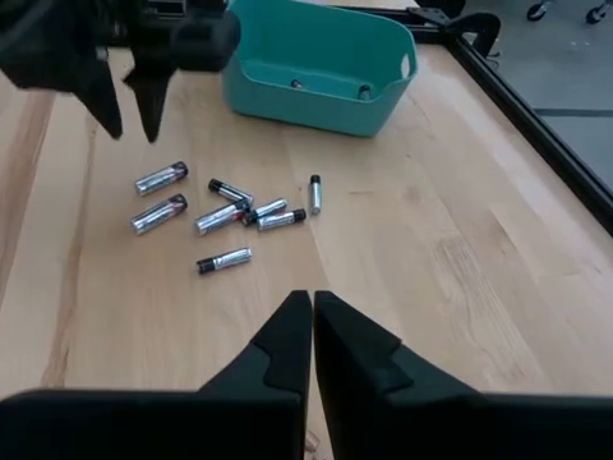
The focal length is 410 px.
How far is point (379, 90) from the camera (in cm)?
50.5
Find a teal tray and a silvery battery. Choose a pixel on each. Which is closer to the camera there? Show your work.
Teal tray: pixel (328, 50), depth ≈ 51.2 cm
Silvery battery: pixel (229, 212), depth ≈ 34.9 cm
Compare the depths: 34.9 < 51.2
Closer: silvery battery
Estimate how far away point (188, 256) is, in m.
0.327
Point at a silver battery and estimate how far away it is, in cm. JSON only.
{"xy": [235, 257], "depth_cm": 32.2}
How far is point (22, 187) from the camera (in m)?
0.352
